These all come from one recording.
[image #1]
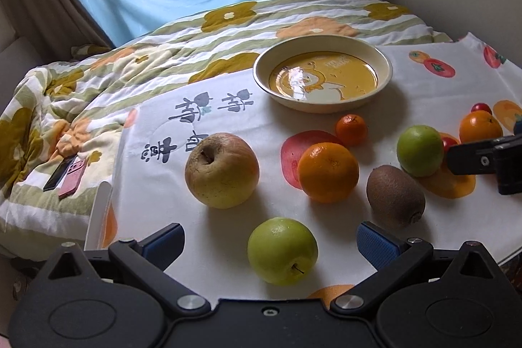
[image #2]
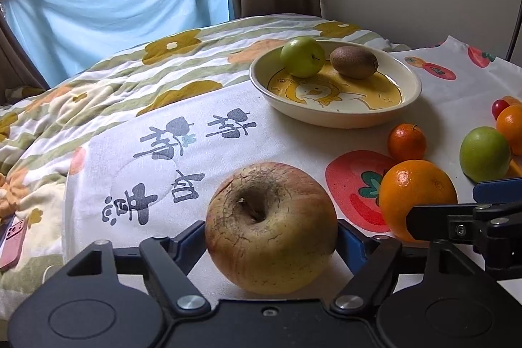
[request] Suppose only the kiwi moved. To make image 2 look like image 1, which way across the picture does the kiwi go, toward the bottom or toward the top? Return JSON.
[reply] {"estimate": "toward the bottom"}
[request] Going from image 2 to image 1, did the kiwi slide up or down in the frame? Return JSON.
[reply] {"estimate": "down"}
